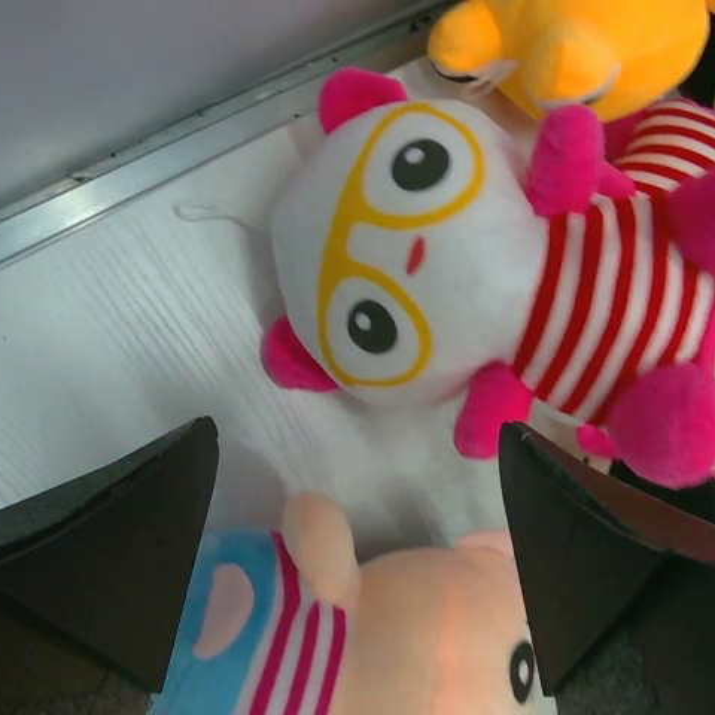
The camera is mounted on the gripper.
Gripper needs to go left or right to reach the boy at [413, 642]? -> right
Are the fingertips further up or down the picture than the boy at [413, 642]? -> up
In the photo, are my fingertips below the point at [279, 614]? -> no
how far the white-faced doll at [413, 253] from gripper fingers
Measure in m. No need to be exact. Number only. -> 0.07
